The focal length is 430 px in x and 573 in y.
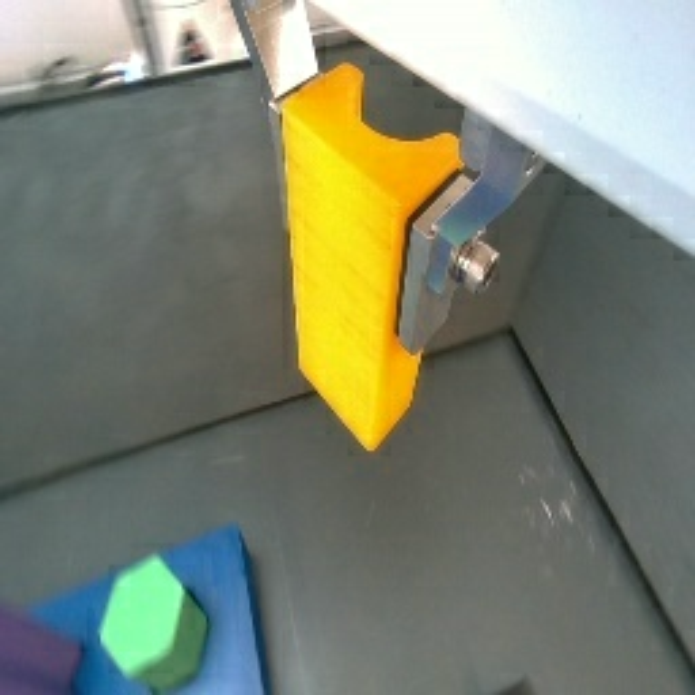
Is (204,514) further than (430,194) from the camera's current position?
Yes

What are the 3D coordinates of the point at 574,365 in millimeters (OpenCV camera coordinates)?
(203, 11, 364)

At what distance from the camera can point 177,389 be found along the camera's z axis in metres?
0.354

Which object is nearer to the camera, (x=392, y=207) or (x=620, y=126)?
(x=620, y=126)

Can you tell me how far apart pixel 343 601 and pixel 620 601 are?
0.660 feet

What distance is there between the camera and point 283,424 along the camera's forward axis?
0.372 meters

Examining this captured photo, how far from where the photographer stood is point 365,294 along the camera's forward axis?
0.132 m

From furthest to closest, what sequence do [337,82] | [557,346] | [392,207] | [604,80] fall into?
[557,346], [337,82], [392,207], [604,80]

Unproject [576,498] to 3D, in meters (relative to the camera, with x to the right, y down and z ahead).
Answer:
(0.192, 0.092, 0.340)

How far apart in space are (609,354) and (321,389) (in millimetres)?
281

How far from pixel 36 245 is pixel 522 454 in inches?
16.04

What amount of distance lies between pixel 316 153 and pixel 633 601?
0.339 metres

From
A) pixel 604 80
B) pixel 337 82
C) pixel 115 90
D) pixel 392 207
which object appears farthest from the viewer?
pixel 115 90

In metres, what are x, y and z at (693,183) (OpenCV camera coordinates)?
(0.049, -0.017, 0.058)

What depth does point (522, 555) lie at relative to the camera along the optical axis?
0.320m

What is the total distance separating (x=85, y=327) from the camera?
33.3 centimetres

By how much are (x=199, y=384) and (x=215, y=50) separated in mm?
289

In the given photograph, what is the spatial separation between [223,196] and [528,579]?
323mm

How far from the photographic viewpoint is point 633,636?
0.294 metres

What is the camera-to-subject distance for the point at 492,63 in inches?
2.85

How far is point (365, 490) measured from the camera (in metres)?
0.345

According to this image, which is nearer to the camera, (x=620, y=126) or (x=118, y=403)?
(x=620, y=126)

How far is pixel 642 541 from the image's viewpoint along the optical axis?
30.7cm
